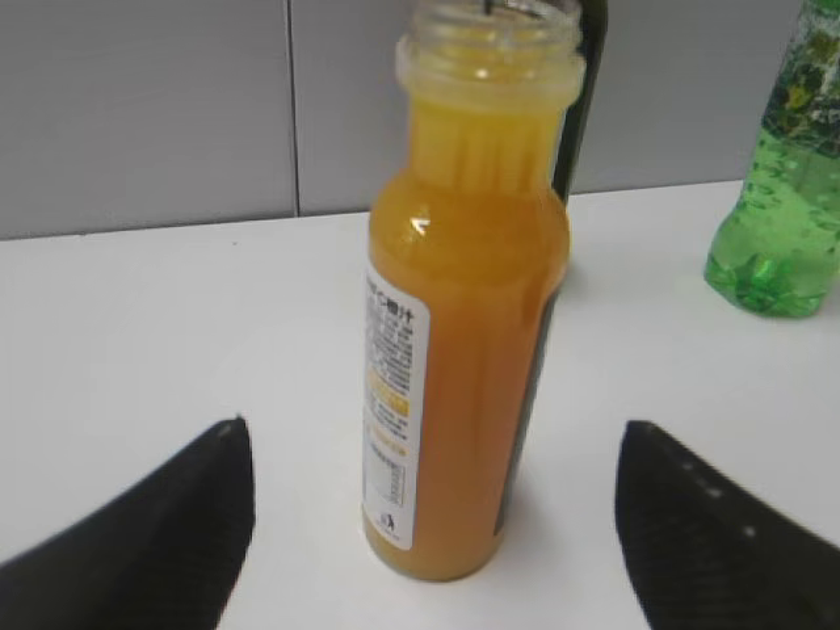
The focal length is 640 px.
Measured against the claw, the bottle seen at (751, 268) lies right.
The along-axis distance from the fingertips to the bottle seen at (751, 268) works out to 23 cm.
